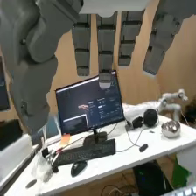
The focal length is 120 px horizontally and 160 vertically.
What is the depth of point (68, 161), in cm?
82.3
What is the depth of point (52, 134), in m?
2.093
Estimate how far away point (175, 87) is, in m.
2.855
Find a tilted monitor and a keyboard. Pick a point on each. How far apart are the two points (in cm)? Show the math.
Tilted monitor: at (91, 105), depth ≈ 102.3 cm
Keyboard: at (84, 153), depth ≈ 84.9 cm
Difference across the image ≈ 25.2 cm
Depth difference = 102.3 − 84.9 = 17.4 cm
Straight-line distance = √(difference across the image² + depth difference²) = √(25.2² + 17.4²) = 30.6 cm
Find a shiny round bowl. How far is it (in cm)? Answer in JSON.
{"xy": [171, 129], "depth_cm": 75.5}
